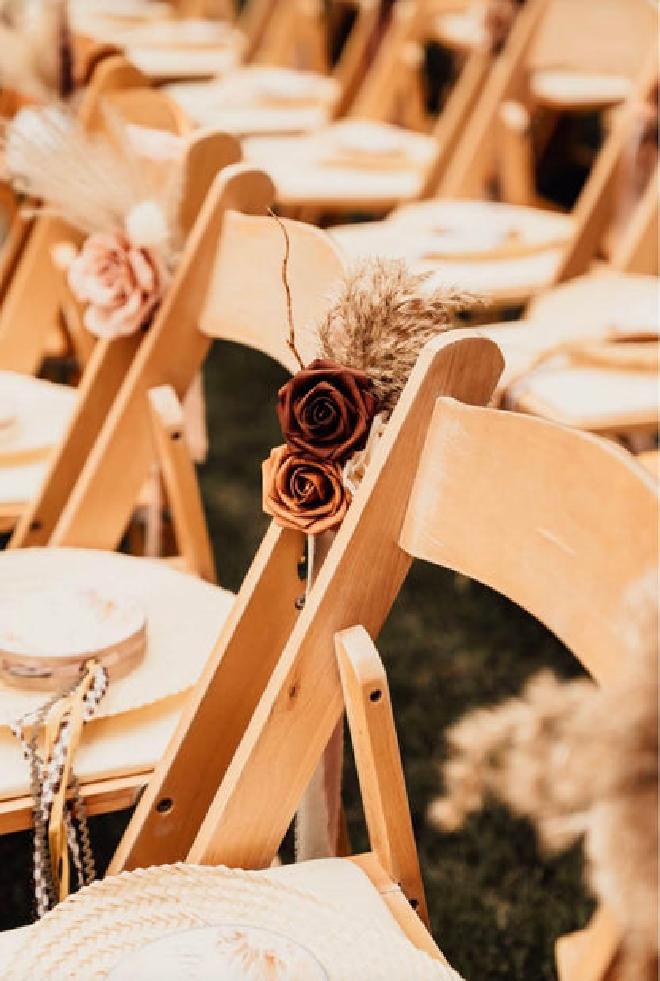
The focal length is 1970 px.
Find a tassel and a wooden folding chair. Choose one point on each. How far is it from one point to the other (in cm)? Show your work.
Tassel: at (56, 784), depth ~ 138.6 cm
Wooden folding chair: at (387, 526), depth ~ 131.2 cm
Offset across the image ~ 29.5 cm
Depth offset = 138.6 - 131.2 = 7.4 cm
Distance = sqrt(offset across the image**2 + depth offset**2) = sqrt(29.5**2 + 7.4**2) = 30.4 cm
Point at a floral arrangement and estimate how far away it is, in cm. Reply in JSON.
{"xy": [349, 392], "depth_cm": 132.4}
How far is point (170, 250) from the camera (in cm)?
177.8
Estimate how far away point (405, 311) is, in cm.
133.7
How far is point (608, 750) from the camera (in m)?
1.025
